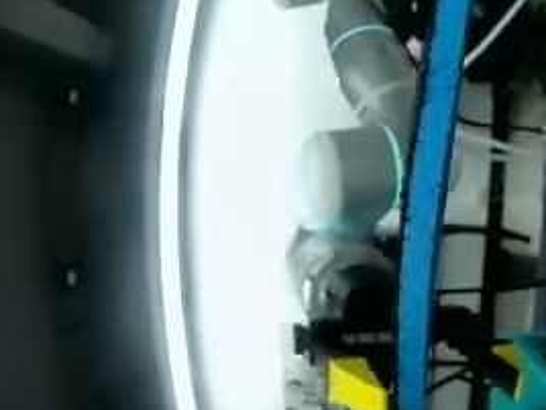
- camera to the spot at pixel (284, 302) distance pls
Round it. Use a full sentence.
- In this image, the depth of the spot at pixel (284, 302) is roughly 3.3 metres.
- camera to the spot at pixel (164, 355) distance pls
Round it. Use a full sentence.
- In this image, the depth of the spot at pixel (164, 355) is roughly 3.2 metres.
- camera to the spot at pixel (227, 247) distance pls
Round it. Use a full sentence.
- In this image, the depth of the spot at pixel (227, 247) is roughly 3.4 metres.
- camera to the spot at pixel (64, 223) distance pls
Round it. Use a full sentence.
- In this image, the depth of the spot at pixel (64, 223) is roughly 3.0 metres.
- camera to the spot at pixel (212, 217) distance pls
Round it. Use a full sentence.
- In this image, the depth of the spot at pixel (212, 217) is roughly 3.4 metres.
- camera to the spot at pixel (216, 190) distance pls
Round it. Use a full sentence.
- In this image, the depth of the spot at pixel (216, 190) is roughly 3.4 metres.
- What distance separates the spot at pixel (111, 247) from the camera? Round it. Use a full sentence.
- The distance between the lens and the spot at pixel (111, 247) is 3.2 metres.
